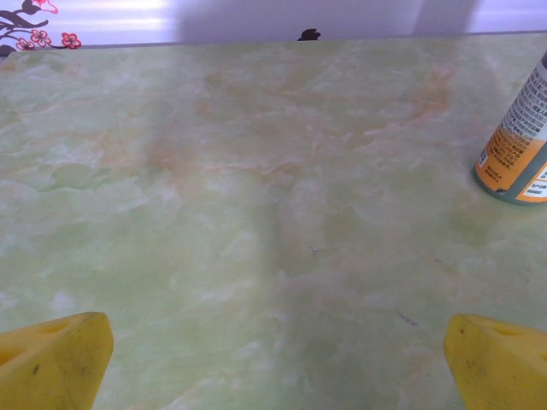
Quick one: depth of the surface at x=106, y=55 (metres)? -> Approx. 0.365 metres
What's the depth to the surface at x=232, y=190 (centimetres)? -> Approx. 23.0 centimetres
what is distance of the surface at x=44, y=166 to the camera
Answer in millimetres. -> Approx. 242 millimetres
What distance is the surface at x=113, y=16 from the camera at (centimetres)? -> Approx. 37.9 centimetres
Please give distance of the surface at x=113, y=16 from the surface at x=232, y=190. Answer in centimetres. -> Approx. 29.7 centimetres
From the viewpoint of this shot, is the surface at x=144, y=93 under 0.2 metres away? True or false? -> False
